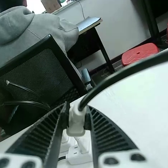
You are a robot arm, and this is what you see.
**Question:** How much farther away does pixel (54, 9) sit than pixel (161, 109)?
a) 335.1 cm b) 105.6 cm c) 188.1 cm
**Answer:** c)

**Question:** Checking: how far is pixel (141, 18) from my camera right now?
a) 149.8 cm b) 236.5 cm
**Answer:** b)

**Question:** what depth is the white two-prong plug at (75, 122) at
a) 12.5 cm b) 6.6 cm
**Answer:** a)

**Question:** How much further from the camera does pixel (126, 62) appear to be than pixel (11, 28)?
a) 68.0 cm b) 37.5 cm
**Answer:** a)

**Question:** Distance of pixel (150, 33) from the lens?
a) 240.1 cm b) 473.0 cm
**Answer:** a)

